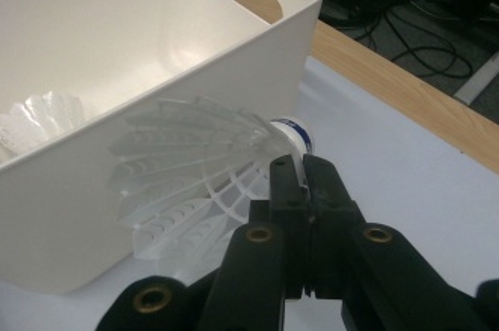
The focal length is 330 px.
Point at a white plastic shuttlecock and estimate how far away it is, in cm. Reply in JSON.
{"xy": [199, 148], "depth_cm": 16.2}
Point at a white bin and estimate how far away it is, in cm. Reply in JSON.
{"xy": [121, 45], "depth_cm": 32.0}
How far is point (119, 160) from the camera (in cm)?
14.9
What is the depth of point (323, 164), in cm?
11.7
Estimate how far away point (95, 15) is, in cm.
28.6
